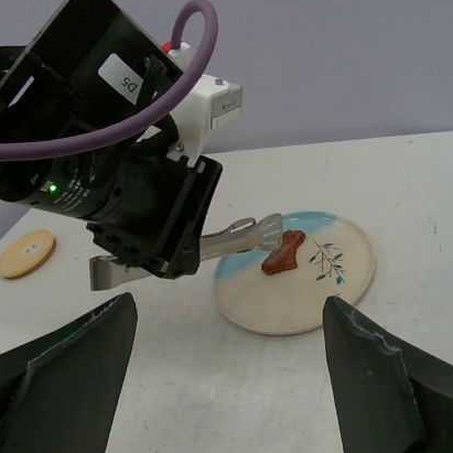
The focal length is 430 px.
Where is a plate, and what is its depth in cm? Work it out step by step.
Pixel: (283, 302)
Opposite edges: (231, 320), (362, 231)
Size in the image = √((362 - 231)² + (320 - 231)²) = 158 px
True size ≈ 20.5 cm
Distance = focal length · true size / size in the image = 430 · 20.5 / 158 = 55.8 cm
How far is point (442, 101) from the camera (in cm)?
65.9
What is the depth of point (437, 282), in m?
0.480
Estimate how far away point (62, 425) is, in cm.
9.2
